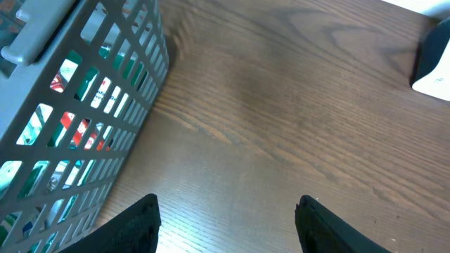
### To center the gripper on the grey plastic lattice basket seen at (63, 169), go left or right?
Left.

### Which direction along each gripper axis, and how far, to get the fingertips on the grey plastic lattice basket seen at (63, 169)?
5.2 inches to the left / 1.6 inches down / 3.1 inches forward.

